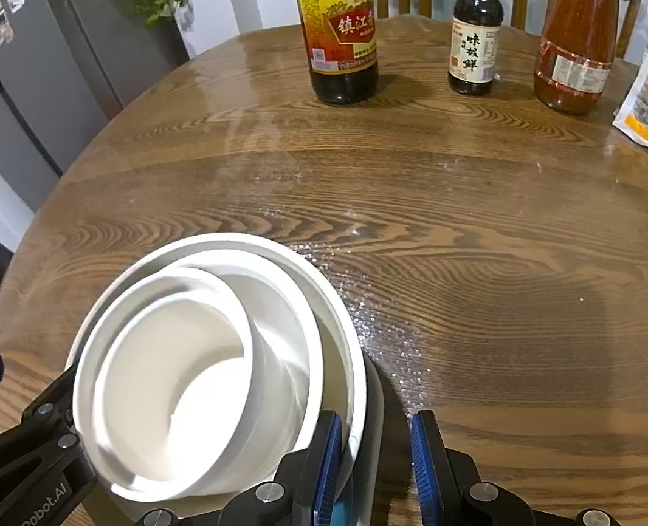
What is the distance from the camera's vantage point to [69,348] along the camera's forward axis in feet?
0.789

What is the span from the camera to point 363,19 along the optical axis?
264mm

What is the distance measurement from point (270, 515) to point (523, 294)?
19.2 cm

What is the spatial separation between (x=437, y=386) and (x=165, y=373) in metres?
0.136

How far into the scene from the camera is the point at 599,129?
28.3cm

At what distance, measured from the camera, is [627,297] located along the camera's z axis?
0.611 feet

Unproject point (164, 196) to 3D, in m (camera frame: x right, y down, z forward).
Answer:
(-0.141, -0.062, 0.308)

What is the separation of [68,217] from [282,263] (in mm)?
322

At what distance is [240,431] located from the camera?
0.100 meters

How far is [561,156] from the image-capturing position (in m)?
0.264

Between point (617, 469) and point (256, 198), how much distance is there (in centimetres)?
30.0

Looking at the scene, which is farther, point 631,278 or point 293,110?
point 293,110

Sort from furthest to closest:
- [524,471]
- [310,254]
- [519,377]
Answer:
[310,254]
[519,377]
[524,471]

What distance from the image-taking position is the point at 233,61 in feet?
1.493

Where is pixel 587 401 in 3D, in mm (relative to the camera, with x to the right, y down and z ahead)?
(144, 72, 158)

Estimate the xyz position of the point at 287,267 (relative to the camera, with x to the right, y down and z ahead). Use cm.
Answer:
(-1.5, 0.2, 15.4)

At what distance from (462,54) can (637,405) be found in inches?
12.47

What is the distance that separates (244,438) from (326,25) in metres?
0.296

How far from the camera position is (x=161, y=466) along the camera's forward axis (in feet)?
0.422

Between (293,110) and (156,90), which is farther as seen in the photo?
(156,90)

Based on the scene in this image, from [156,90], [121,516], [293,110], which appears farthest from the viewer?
[156,90]

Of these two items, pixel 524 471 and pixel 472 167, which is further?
pixel 472 167

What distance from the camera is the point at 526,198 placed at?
0.795 ft
